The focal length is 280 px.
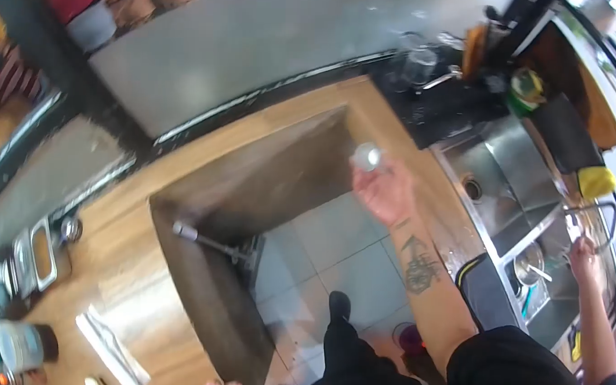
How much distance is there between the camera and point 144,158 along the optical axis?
2.056 feet

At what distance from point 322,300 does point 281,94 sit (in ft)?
3.606

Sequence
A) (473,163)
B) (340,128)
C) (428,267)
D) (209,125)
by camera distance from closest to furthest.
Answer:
1. (428,267)
2. (209,125)
3. (340,128)
4. (473,163)

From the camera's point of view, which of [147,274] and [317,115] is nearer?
[147,274]

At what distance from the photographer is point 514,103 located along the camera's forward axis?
73.5 cm

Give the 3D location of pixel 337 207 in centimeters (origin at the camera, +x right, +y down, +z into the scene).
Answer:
(16.9, 8.6, 157.5)

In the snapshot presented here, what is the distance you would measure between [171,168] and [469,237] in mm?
773

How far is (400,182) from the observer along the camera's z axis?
512 mm

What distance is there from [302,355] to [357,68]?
1.355m

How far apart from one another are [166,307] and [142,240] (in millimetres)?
176

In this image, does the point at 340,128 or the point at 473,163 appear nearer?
the point at 340,128

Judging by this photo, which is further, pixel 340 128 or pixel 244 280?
pixel 244 280

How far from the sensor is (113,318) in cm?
52.8

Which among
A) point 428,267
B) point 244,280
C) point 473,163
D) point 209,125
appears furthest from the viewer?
point 244,280

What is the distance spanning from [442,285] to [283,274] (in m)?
1.146

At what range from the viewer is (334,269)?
148.5 centimetres

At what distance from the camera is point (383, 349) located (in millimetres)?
1309

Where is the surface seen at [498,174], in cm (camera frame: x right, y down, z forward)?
(71.0, -8.7, 87.4)

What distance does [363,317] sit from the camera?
54.78 inches

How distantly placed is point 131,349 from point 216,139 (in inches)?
22.62

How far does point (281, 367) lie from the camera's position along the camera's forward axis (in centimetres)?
127.0

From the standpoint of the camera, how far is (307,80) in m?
0.700

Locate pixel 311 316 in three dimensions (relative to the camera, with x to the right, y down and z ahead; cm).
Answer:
(1.2, 66.2, 139.4)
